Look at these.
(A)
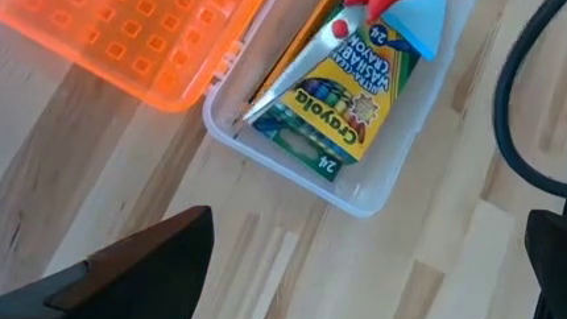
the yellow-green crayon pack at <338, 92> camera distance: 28 centimeters
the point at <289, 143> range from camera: 30 centimeters
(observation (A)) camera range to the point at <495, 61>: 36 centimeters
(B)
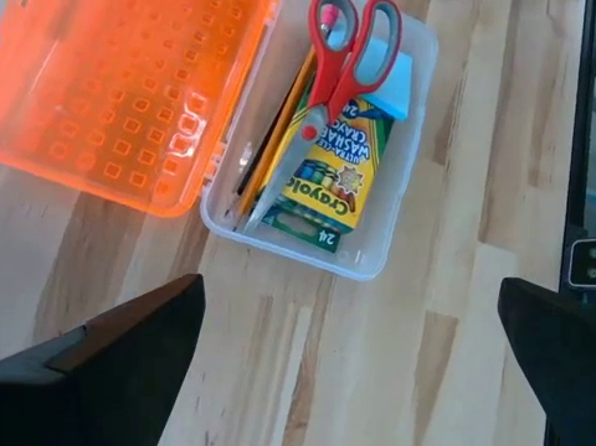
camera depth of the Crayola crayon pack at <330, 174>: 29 centimeters
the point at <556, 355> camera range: 8 centimeters
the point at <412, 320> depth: 32 centimeters
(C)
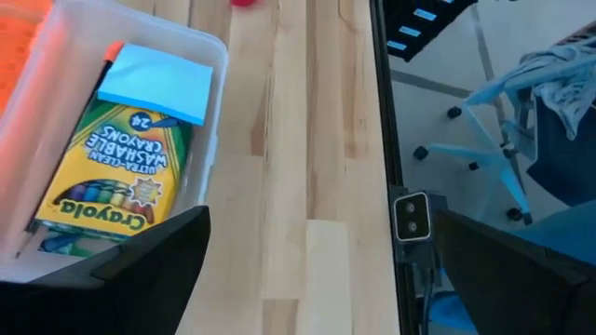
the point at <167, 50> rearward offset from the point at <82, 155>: 8 centimeters
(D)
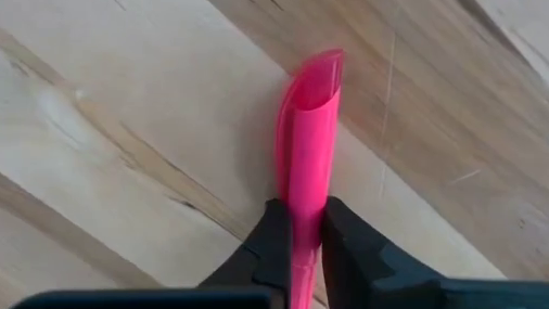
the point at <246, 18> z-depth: 9 centimeters
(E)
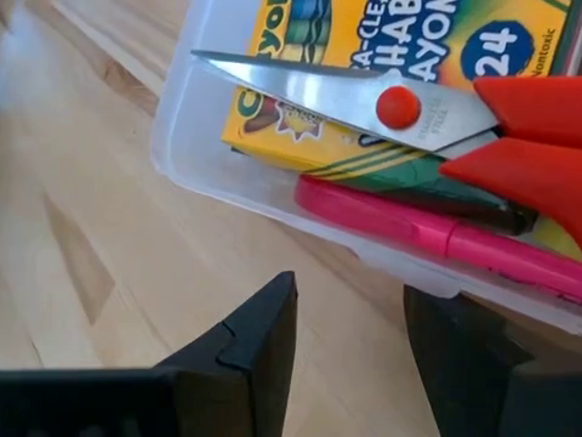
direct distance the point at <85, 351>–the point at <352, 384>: 16 centimeters
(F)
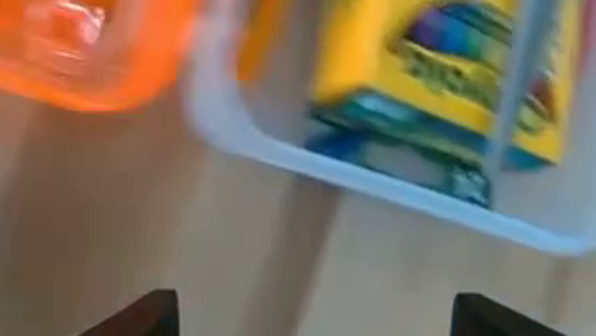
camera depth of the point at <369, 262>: 19 centimeters
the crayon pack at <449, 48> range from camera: 18 centimeters
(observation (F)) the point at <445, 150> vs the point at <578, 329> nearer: The point at <445, 150>
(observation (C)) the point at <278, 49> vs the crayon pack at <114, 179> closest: The crayon pack at <114, 179>
